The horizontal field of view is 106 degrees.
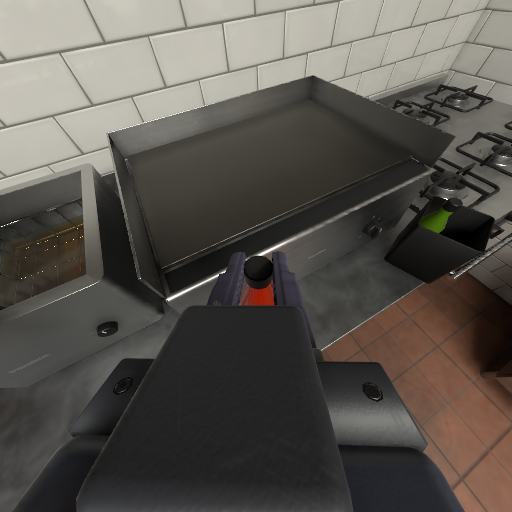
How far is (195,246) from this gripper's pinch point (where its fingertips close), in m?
0.165

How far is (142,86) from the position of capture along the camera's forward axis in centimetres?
53.9

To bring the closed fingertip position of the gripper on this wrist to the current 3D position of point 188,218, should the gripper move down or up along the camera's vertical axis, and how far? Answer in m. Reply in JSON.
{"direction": "up", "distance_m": 0.069}

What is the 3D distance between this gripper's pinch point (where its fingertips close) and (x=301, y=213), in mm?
203

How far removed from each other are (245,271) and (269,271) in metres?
0.019

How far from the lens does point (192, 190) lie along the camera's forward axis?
0.374m

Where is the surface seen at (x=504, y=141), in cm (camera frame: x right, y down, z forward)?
(86.3, -39.8, 67.1)

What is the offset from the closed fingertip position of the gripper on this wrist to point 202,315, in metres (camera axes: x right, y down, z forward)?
(-0.015, 0.010, -0.122)

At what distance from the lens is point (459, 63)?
3.321 ft

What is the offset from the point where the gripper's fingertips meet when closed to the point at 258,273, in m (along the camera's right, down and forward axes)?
(-0.001, 0.009, -0.021)

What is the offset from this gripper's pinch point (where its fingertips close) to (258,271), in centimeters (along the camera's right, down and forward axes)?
(-0.1, 0.8, -2.0)

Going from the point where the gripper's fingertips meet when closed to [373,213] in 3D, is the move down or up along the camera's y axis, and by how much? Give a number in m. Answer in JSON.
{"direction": "up", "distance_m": 0.089}

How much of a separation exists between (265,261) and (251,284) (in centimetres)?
2.1

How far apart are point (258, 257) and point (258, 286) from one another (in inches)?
0.91

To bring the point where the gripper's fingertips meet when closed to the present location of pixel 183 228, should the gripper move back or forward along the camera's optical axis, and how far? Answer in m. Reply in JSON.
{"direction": "forward", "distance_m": 0.154}

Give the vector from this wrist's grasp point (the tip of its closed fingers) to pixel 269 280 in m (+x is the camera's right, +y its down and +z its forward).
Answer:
(0.008, 0.016, -0.015)

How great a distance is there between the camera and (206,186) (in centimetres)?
37.9

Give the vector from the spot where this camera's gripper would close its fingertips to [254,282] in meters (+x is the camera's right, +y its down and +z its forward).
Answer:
(-0.004, 0.016, -0.020)

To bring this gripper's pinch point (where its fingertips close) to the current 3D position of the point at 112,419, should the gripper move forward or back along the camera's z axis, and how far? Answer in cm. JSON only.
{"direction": "back", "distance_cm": 12.2}

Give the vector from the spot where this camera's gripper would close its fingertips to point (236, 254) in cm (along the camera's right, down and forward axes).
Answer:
(-1.9, -0.5, -0.9)
